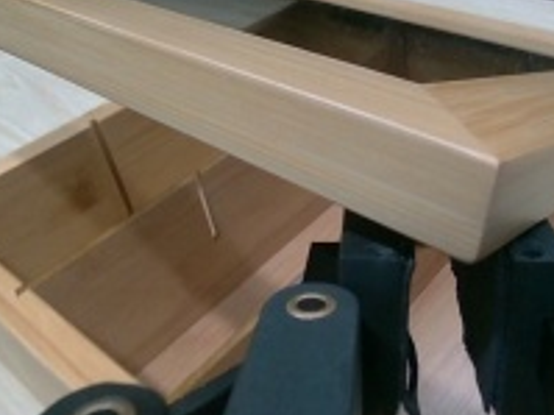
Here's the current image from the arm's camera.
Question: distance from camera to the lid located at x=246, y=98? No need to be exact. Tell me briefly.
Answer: 9 centimetres or so.

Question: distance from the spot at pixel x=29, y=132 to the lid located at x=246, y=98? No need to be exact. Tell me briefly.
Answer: Best guess: 38 centimetres.

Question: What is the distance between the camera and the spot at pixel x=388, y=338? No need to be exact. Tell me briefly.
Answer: Maybe 8 centimetres.

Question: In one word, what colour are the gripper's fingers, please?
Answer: Black

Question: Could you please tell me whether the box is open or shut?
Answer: It is open

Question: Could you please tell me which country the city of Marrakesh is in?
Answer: Morocco

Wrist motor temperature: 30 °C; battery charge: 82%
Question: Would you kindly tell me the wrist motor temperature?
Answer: The wrist motor temperature is 30 °C.

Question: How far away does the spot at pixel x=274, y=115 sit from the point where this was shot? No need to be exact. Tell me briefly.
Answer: It's 9 centimetres away.

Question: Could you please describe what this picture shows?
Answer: A dark gripper is next to a light wooden box with compartments, with a wooden frame-like lid raised above it.

